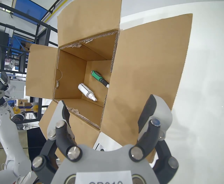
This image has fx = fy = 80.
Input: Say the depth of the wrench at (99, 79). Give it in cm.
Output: 38.0
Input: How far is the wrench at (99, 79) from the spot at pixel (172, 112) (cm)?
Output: 29.2
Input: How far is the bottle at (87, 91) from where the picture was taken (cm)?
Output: 40.9
